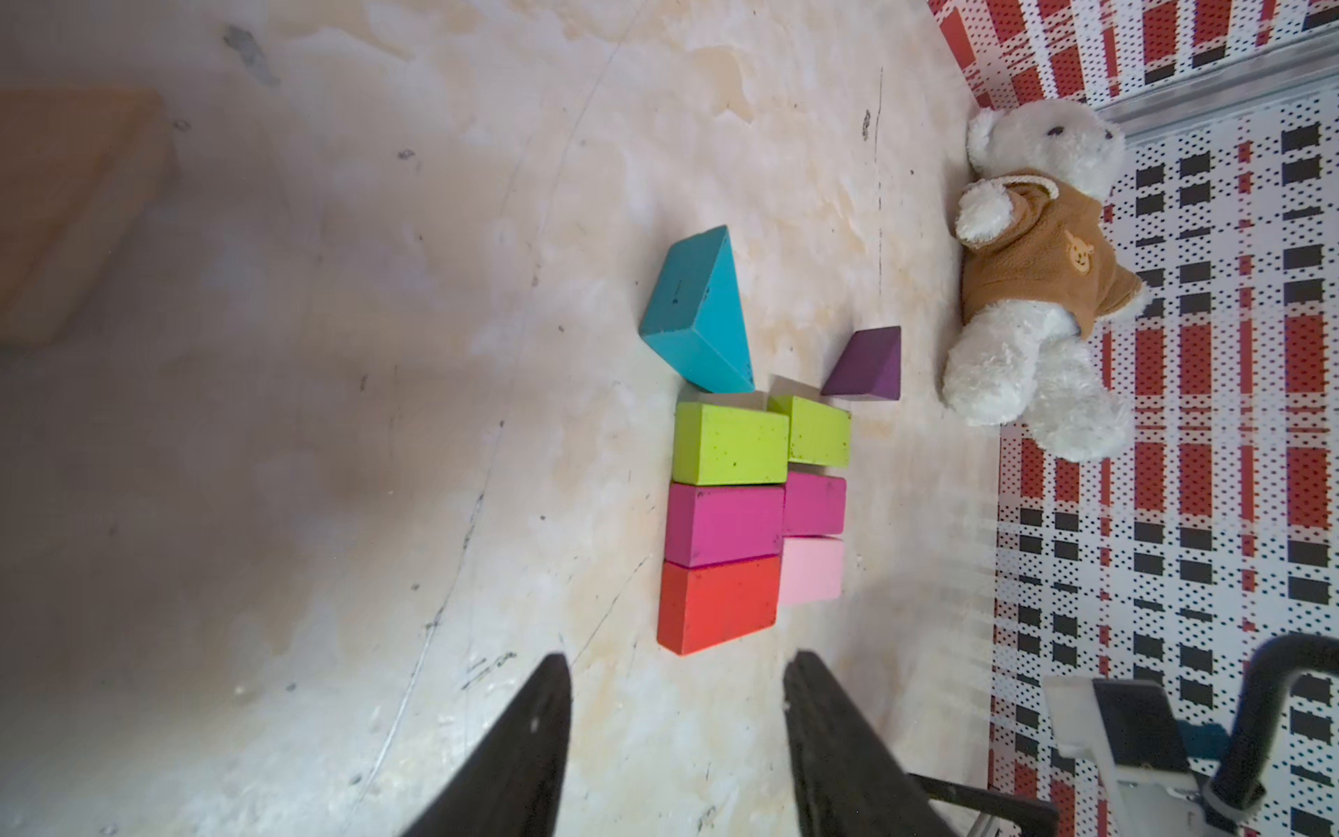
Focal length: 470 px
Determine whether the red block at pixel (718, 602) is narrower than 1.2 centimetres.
no
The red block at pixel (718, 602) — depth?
18.6 centimetres
